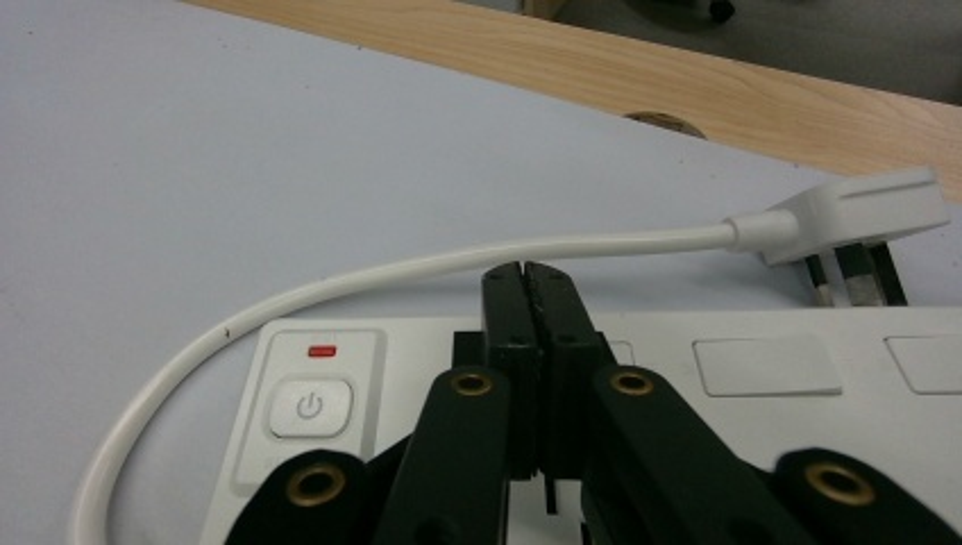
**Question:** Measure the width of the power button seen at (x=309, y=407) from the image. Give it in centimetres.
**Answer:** My estimate is 1.3 centimetres.

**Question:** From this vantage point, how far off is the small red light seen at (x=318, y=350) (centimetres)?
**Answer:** The depth is 11.7 centimetres.

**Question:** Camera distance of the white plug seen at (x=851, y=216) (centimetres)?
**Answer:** Approximately 12.7 centimetres.

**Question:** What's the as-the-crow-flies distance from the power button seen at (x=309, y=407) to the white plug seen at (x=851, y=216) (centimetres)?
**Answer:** About 14.2 centimetres apart.

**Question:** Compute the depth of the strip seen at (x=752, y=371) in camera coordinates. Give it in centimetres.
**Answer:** Somewhere near 11.0 centimetres.

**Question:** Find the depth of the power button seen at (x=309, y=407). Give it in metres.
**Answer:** Its depth is about 0.109 metres.

